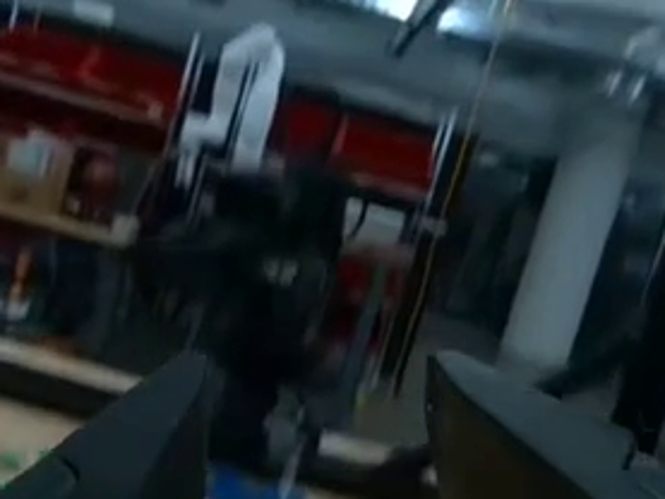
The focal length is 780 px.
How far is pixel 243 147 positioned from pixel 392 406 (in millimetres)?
1884

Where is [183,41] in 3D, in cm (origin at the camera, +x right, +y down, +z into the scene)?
(-82.1, -113.8, 421.1)

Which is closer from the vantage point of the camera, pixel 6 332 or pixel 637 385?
pixel 637 385

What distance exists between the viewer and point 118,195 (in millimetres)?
2978

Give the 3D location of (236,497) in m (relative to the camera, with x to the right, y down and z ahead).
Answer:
(-0.084, 0.214, 0.664)

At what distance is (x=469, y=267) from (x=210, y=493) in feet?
12.873

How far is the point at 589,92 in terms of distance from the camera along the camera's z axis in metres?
4.538

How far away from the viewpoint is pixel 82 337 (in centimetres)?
283.8

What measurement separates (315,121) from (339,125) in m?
0.136

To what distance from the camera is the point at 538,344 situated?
14.770 ft

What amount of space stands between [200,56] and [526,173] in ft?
6.338

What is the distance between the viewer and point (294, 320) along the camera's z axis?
26.86 inches

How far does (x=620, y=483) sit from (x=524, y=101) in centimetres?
462.0

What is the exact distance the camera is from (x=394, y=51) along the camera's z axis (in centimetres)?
437.9

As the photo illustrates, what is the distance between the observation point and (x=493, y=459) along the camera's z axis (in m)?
0.085

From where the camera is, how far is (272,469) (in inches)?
29.22

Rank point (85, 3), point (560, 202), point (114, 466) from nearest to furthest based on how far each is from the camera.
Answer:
1. point (114, 466)
2. point (85, 3)
3. point (560, 202)

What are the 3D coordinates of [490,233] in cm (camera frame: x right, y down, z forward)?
(88.1, -8.7, 449.0)

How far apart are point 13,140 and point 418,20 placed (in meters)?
2.475

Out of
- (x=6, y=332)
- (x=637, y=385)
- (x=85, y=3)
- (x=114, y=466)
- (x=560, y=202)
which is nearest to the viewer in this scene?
(x=114, y=466)

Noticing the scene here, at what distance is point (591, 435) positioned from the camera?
0.080 metres

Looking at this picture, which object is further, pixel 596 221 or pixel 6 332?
pixel 596 221

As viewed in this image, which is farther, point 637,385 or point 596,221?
point 596,221
